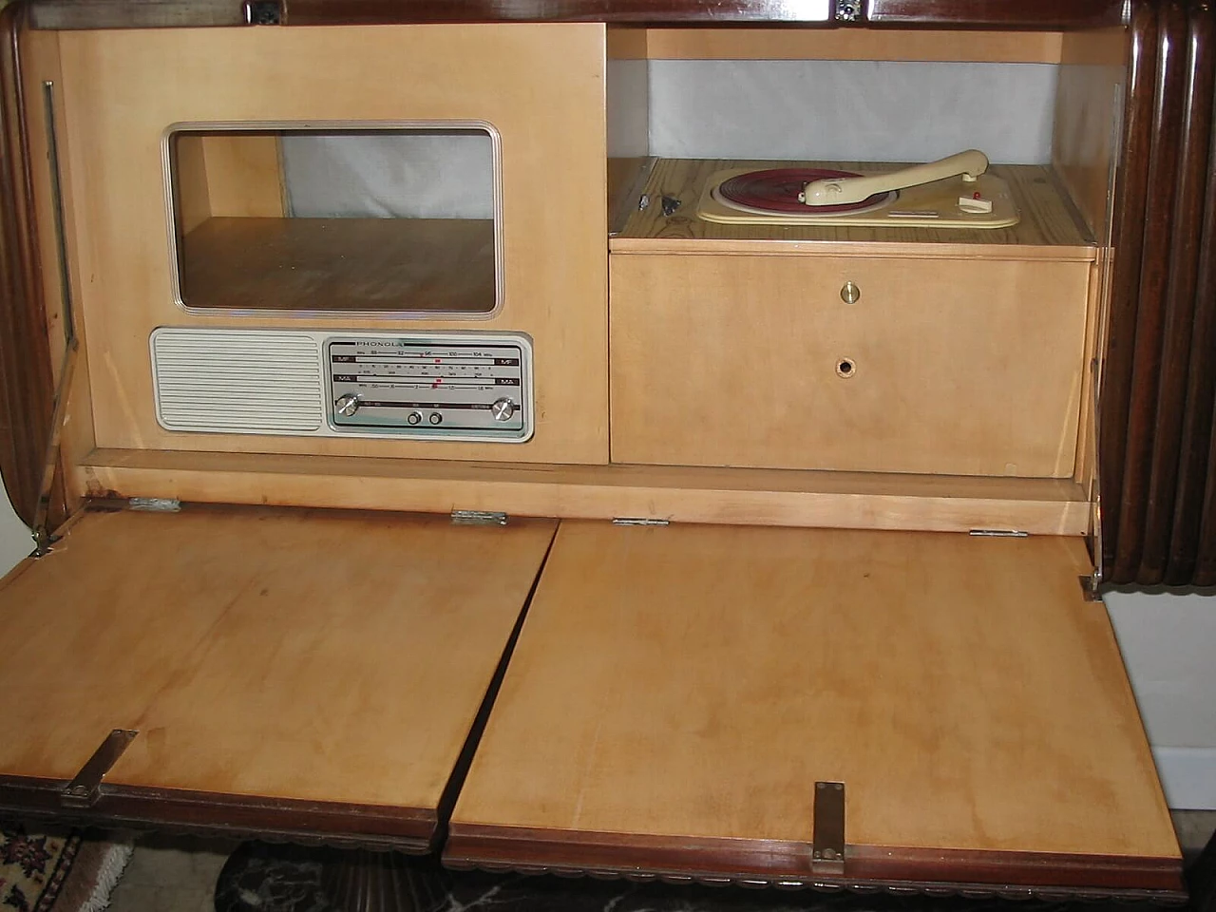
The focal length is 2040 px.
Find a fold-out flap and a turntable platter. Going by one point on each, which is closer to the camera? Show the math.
Fold-out flap: pixel (810, 698), depth ~ 161.7 cm
Turntable platter: pixel (787, 192), depth ~ 198.7 cm
Comparison: 161.7 < 198.7
Answer: fold-out flap
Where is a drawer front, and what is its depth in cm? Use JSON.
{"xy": [847, 364], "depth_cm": 186.5}
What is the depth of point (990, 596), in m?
1.75
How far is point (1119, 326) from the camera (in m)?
1.74
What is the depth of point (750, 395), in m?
1.89
